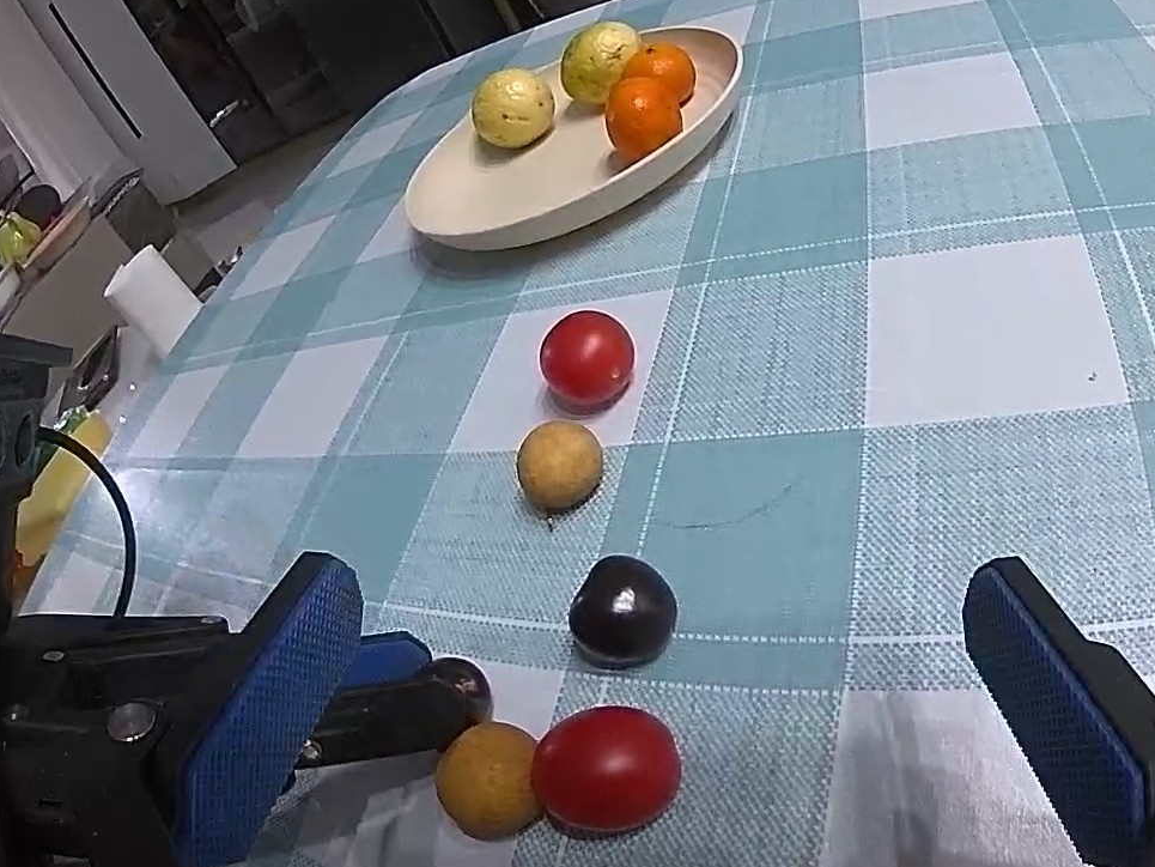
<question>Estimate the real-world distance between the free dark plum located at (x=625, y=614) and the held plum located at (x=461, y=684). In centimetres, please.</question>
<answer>About 5 centimeters</answer>
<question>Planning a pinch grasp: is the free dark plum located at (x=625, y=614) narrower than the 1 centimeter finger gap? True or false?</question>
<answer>False</answer>
